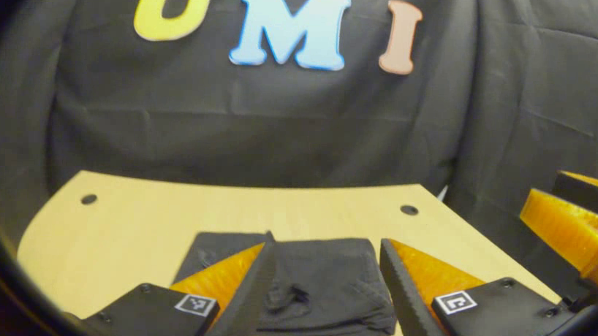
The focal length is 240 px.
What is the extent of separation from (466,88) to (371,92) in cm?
49.1

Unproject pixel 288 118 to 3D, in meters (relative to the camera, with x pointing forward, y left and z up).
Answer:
(0.843, 0.041, 0.205)

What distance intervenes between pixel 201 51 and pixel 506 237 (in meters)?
1.58

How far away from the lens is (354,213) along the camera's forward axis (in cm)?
67.9

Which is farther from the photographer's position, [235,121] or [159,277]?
[235,121]

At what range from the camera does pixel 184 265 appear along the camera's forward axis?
0.40 meters

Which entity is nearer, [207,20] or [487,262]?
[487,262]

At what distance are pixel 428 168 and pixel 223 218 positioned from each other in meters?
0.93

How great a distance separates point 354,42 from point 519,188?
1008 millimetres

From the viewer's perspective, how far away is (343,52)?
2.451ft

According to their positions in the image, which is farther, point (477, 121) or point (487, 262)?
point (477, 121)

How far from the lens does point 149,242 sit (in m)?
0.44

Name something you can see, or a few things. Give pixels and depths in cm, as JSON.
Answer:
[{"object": "jeans", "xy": [321, 286], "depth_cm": 37.0}, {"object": "wooden table", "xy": [145, 217], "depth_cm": 52.1}]

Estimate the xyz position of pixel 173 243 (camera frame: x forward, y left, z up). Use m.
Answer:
(0.457, 0.287, -0.202)

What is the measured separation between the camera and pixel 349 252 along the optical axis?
474 mm

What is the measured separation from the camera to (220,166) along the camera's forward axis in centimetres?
90.6

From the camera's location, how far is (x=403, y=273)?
0.344 ft

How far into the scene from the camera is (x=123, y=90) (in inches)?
28.96
